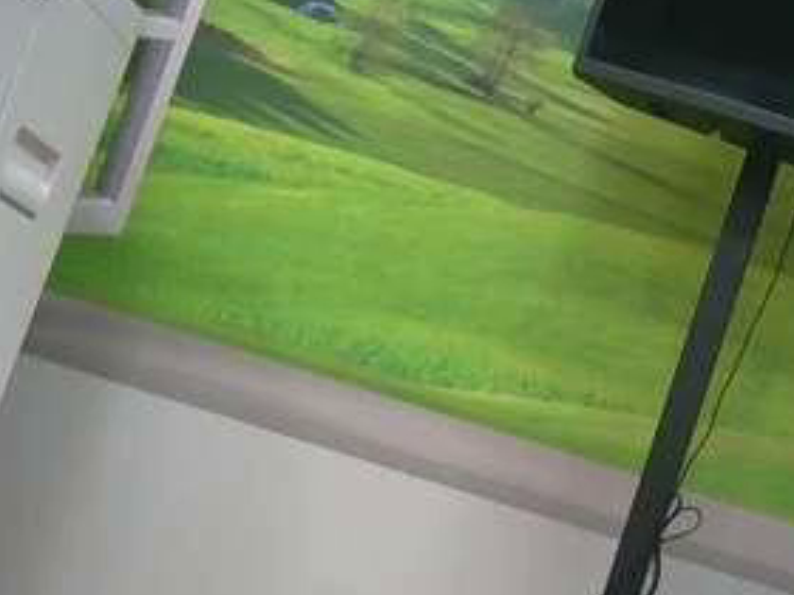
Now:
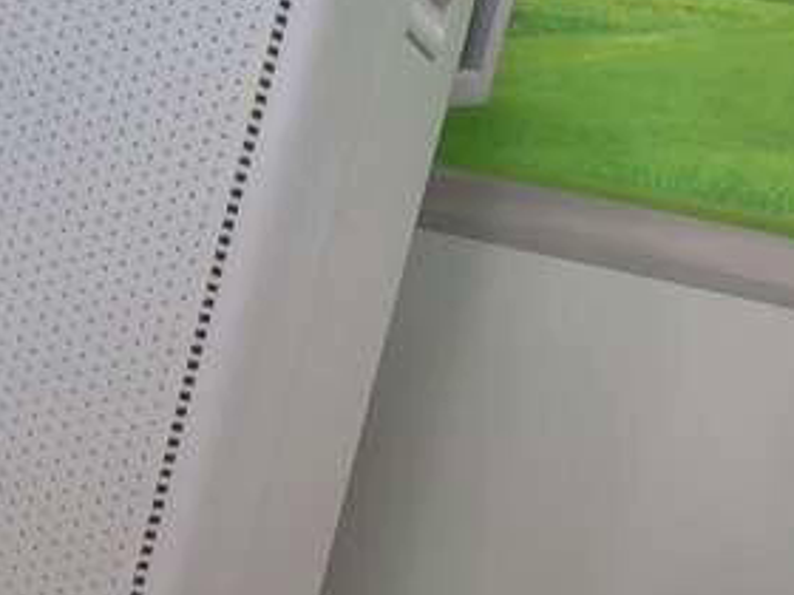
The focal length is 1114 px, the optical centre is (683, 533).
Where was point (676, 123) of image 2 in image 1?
[320, 281]
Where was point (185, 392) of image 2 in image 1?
out of view
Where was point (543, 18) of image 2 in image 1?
[188, 157]
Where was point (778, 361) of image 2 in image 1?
[408, 529]
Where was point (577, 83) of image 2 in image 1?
[219, 228]
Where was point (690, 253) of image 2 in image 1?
[326, 413]
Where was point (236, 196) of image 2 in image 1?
out of view
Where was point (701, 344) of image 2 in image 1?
[332, 505]
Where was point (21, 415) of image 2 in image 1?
out of view
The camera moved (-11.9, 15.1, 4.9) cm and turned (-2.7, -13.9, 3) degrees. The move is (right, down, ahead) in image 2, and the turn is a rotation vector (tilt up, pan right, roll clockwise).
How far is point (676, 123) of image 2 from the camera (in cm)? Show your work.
Match in image 1: (320, 281)
Lens distortion: small
Without the rotation = (320, 281) rotated by (2.7, 13.9, -3) degrees = (586, 250)
Disparity in y = 250 − 123 = 127 px
Pixels from centre = 250 − 533 = -283 px
Depth = (focal length × move down − pixels from centre × move ahead) / disparity = (1114 × 15.1 − (-283) × 4.9) / 127 = (16821.4 − (-1386.7)) / 127 = 18208.1 / 127 = 143.4 cm
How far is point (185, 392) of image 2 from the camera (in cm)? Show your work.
Match in image 1: out of view, so can't triangulate
Depth ≈ 95.9 cm
